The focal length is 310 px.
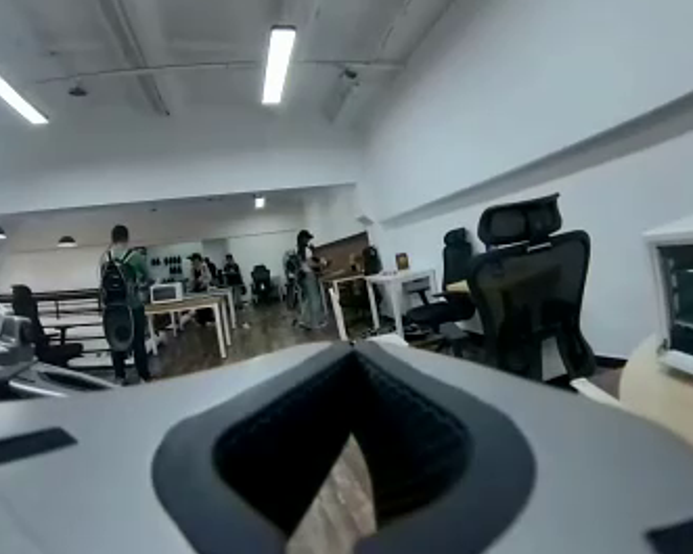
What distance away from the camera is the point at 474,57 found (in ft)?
6.443

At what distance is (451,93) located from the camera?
92.31 inches

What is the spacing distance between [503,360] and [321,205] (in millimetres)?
4824

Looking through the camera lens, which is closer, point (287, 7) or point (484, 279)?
point (484, 279)

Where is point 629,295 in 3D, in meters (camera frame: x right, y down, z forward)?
(1.672, 0.217, 1.555)

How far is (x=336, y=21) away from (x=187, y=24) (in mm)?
1451

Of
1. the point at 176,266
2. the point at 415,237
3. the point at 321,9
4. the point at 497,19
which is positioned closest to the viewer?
the point at 497,19

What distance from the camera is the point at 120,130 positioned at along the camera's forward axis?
335.6cm

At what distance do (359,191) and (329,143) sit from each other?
822mm

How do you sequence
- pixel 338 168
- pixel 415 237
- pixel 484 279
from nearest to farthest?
pixel 484 279 < pixel 415 237 < pixel 338 168

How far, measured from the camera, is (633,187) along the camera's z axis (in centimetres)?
134.8

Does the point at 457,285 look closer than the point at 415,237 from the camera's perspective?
Yes

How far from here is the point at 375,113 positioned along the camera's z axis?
3708 millimetres

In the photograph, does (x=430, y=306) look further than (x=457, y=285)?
Yes

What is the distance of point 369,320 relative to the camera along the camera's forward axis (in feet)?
14.383

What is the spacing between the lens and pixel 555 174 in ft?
5.906

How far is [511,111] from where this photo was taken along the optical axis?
6.094 feet

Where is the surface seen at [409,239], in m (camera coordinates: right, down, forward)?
(0.790, -0.455, 3.913)

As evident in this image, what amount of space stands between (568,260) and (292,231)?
4.888 m

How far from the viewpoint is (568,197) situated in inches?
69.69

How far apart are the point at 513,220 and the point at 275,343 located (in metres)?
3.800

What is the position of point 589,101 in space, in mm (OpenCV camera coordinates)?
(1407, -912, 1325)

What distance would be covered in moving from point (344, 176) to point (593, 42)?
11.409ft
